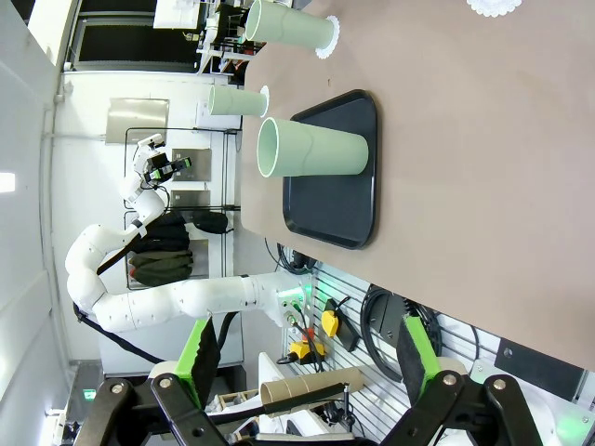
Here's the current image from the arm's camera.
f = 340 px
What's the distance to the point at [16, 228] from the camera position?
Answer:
approximately 102.1 in
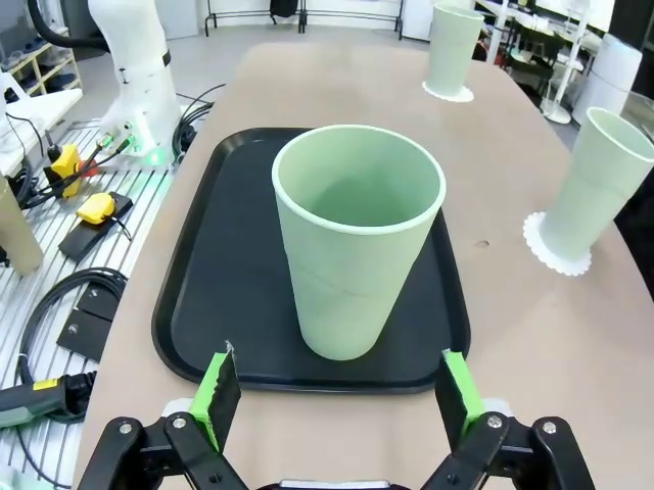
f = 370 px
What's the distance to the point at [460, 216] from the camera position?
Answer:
approximately 15.5 in
